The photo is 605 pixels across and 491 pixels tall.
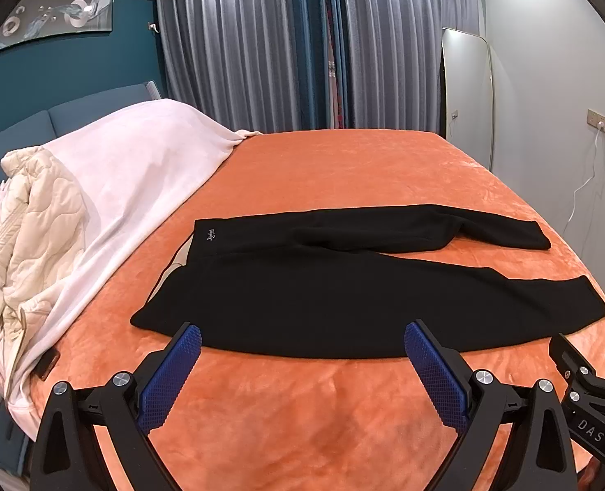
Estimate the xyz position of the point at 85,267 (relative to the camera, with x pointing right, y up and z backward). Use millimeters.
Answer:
(-501, -43, -432)

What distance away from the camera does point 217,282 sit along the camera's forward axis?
1.418ft

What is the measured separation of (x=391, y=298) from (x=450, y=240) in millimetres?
218

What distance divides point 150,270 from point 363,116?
1855 millimetres

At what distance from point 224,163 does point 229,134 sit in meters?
0.333

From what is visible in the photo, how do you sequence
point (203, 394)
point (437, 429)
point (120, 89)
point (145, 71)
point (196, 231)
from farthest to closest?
point (145, 71) > point (120, 89) > point (196, 231) > point (203, 394) > point (437, 429)

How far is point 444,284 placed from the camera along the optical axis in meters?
0.375

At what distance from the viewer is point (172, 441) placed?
20.3 centimetres

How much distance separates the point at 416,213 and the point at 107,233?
763mm

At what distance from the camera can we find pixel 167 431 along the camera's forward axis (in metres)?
0.213

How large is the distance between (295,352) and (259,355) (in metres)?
0.048

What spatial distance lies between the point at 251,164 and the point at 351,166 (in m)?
0.397

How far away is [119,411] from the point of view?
0.048 m

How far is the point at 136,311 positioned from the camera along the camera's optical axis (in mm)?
379

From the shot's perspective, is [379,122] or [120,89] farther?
[379,122]

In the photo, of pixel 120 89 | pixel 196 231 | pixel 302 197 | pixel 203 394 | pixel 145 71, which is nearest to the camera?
pixel 203 394

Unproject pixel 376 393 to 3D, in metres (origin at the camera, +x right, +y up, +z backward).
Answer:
(0.085, -0.169, -0.250)

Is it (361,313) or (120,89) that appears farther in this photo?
(120,89)

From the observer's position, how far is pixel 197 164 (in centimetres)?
87.4

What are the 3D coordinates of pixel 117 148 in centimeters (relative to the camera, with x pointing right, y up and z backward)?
(-57.6, 31.0, -60.7)

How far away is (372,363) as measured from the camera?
286mm

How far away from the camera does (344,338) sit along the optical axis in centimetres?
32.0

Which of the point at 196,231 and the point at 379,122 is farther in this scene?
the point at 379,122
